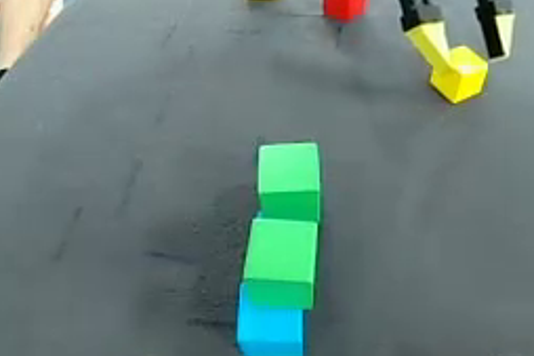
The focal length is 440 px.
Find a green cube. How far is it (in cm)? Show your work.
Pixel: (282, 247)
Opposite edges: (277, 305), (285, 219)
Span in the image = √((285 − 277)² + (305 − 219)²) = 86 px
Real span ≈ 3.9 cm
Distance from the camera = focal length × real span ÷ span in the image = 440 × 3.9 ÷ 86 = 20.0 cm
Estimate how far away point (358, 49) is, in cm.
37.2
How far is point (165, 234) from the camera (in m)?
0.264
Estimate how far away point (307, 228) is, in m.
0.200
